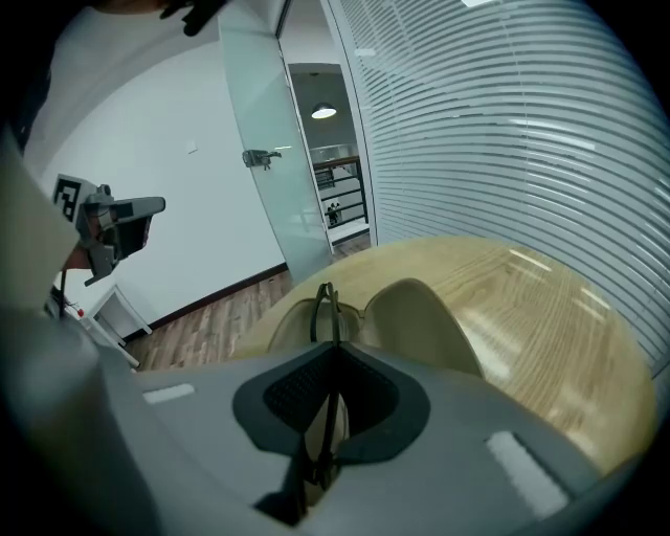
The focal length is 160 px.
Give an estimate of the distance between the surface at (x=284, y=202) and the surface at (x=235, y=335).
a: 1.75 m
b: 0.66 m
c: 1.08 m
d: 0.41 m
c
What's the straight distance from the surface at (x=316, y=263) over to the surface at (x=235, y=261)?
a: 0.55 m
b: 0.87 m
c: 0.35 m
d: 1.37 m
b
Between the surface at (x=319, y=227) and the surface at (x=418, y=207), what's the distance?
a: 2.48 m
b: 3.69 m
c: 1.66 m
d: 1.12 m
d
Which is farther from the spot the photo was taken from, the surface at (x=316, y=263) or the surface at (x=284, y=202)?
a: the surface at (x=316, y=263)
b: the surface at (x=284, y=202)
a
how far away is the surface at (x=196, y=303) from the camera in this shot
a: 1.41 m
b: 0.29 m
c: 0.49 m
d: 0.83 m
a
